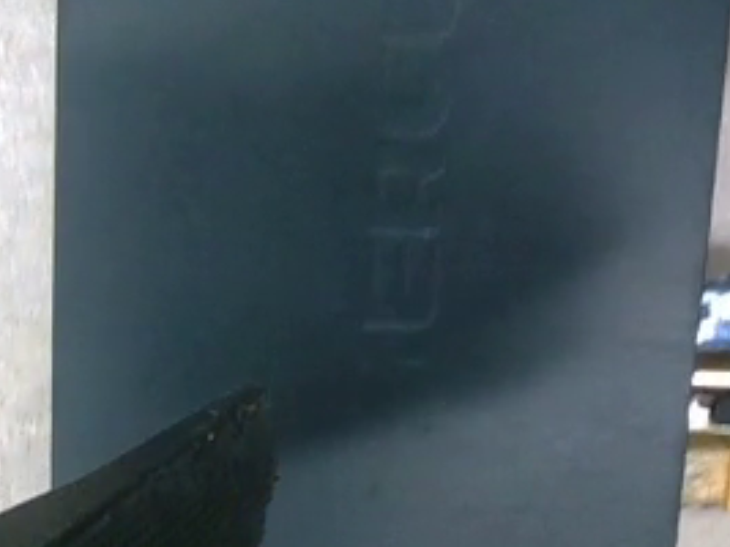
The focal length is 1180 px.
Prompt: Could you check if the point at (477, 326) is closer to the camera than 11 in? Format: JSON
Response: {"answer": true}

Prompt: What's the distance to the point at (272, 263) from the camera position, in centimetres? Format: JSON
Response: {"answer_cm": 18.0}

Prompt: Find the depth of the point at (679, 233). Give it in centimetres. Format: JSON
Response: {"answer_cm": 18.5}

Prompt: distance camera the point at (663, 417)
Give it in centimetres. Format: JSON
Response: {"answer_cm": 19.2}

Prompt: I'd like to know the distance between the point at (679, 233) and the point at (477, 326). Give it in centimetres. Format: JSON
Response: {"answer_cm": 3.6}

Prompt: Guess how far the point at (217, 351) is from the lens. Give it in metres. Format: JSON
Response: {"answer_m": 0.182}

